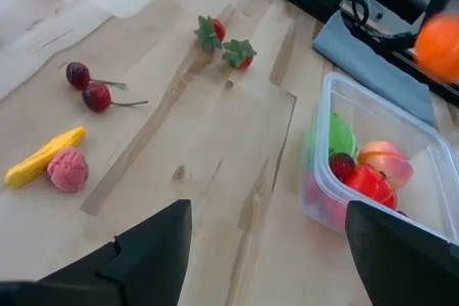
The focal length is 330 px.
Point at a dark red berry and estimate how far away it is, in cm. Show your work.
Location: (78, 76)
Endpoints: (78, 62), (78, 88)
Apparent span = 88 - 62 = 26 px
Physical span ≈ 2.2 cm
Distance = focal length × physical span / apparent span = 330 × 2.2 / 26 = 27.9 cm
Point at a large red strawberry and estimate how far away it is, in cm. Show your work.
Location: (211, 31)
Endpoints: (204, 51), (214, 18)
Apparent span = √((214 - 204)² + (51 - 18)²) = 34 px
Physical span ≈ 3.9 cm
Distance = focal length × physical span / apparent span = 330 × 3.9 / 34 = 37.9 cm
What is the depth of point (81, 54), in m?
0.310
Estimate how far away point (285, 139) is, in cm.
36.7
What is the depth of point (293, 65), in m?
0.476
